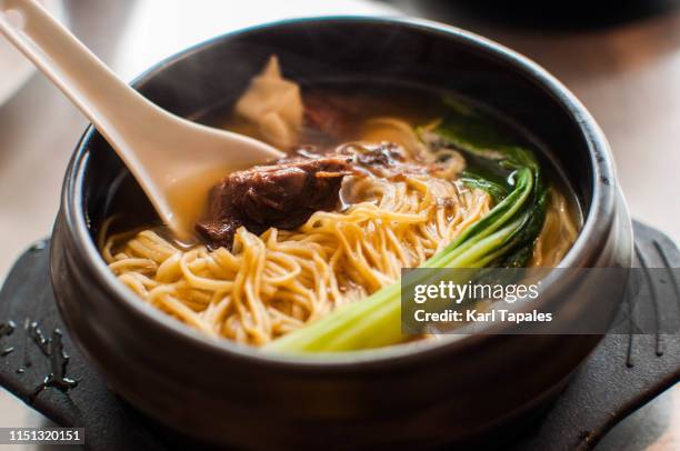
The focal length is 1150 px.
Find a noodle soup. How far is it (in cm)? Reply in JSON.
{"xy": [343, 212], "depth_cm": 38.5}
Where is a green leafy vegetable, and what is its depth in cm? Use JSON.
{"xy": [467, 248], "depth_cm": 34.7}
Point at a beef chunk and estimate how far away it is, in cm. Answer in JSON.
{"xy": [272, 197], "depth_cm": 37.2}
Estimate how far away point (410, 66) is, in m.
0.426
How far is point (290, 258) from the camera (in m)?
0.356
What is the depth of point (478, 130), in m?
0.416
